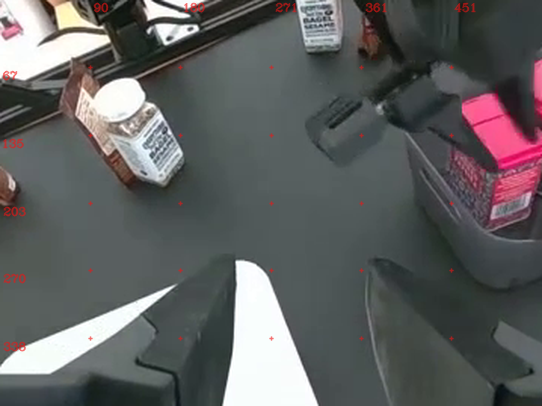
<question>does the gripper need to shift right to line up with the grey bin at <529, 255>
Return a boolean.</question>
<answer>True</answer>
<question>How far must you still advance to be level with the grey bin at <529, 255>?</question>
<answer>Roughly 18.5 cm.</answer>
